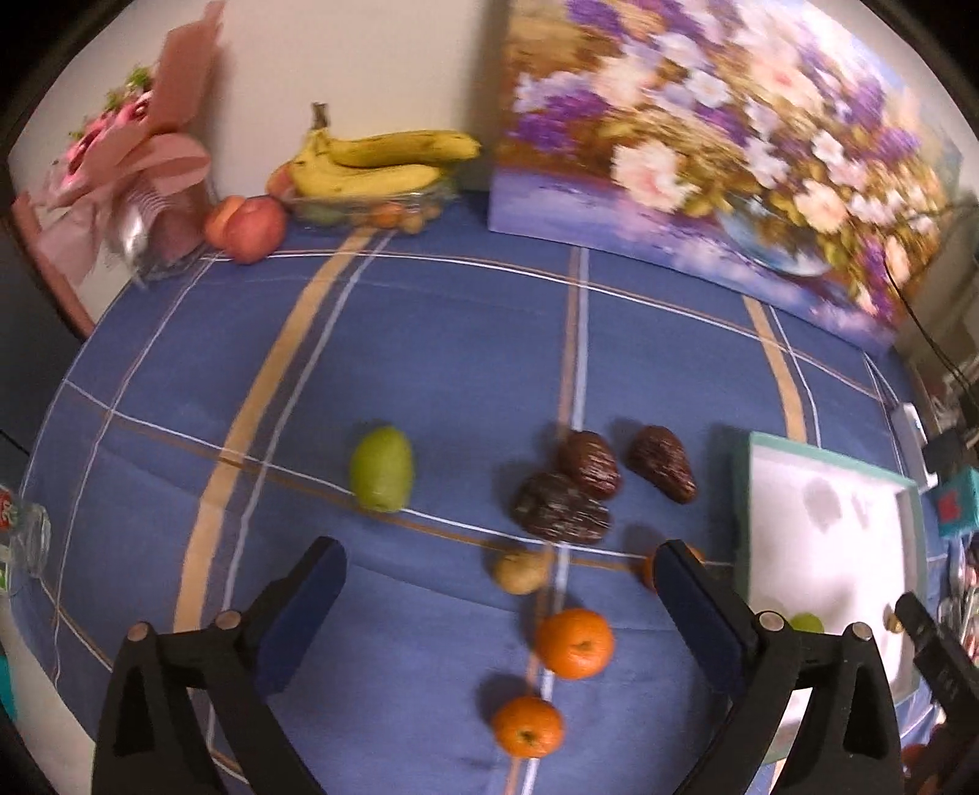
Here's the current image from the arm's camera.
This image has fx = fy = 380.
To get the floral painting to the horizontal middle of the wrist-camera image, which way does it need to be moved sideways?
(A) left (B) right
A
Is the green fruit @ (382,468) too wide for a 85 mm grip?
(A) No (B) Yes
A
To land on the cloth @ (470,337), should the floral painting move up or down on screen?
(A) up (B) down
B
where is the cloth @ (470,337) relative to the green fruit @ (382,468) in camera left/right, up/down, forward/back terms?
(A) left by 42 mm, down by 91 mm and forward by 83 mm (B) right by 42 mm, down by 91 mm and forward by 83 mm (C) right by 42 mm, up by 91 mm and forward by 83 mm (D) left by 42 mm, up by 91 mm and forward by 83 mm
C
